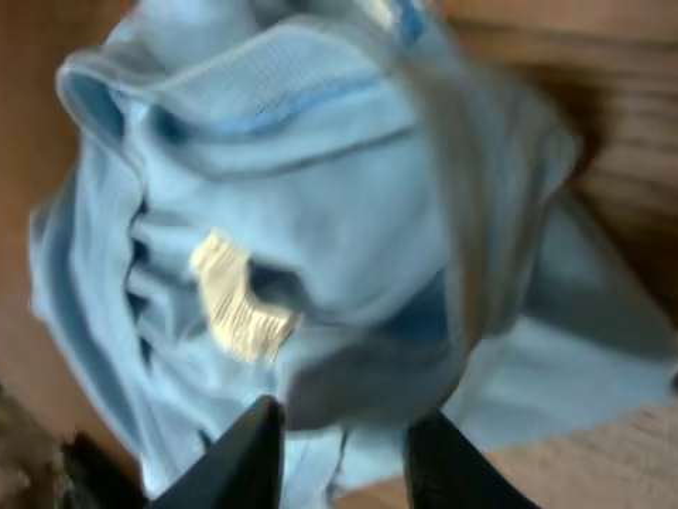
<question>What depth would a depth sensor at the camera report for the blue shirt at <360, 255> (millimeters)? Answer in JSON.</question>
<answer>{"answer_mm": 101}</answer>
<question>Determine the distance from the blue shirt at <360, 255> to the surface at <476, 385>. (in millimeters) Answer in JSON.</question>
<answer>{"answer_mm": 57}</answer>
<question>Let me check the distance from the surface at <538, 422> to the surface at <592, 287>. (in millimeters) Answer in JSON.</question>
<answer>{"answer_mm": 41}</answer>
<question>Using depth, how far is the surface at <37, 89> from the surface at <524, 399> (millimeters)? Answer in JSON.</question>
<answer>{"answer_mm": 315}</answer>
